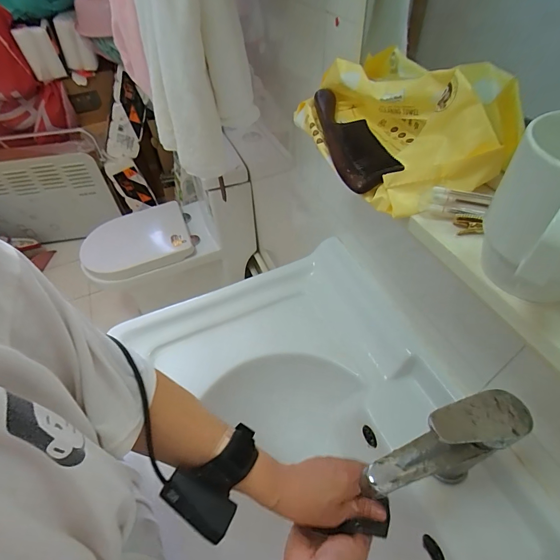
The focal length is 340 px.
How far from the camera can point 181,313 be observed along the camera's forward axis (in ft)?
1.985

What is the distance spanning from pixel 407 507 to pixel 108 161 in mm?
1741

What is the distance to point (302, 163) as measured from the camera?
1.155 m

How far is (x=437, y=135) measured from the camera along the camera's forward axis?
0.305m

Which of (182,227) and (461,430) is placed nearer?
(461,430)

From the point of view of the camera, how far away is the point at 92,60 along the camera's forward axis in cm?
150.3

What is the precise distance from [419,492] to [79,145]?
1.817 meters

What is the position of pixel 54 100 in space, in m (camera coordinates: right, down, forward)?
(-1.038, -0.824, 1.555)

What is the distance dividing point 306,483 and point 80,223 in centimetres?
181.4

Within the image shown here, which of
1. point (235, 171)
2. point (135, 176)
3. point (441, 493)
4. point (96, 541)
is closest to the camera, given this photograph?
point (96, 541)

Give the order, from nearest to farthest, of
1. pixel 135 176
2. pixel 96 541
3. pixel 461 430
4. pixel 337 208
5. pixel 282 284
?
pixel 96 541, pixel 461 430, pixel 282 284, pixel 337 208, pixel 135 176

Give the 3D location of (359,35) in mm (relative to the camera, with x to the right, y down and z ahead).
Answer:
(109, -333, 461)

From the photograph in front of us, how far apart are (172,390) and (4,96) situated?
186.3 centimetres

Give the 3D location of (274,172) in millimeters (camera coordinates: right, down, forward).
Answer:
(-19, -363, 1140)

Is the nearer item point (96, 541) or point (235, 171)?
point (96, 541)

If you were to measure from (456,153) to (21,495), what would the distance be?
38.4 cm

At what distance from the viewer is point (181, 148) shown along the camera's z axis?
1.911 ft

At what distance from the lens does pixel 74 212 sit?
1.714 m

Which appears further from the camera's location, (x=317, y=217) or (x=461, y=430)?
(x=317, y=217)

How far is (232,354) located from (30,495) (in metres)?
0.391

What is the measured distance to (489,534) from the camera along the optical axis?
15.17 inches

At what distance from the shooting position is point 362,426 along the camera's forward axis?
1.651 feet

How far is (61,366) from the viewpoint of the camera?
0.256 meters
